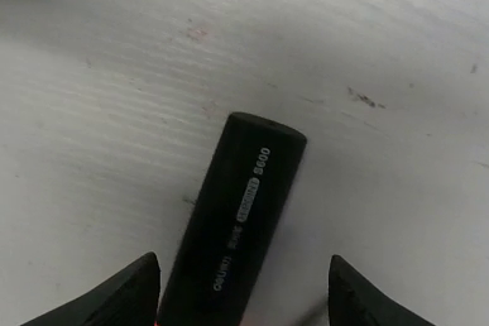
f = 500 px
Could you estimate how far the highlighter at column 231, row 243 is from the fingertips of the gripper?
0.009 m
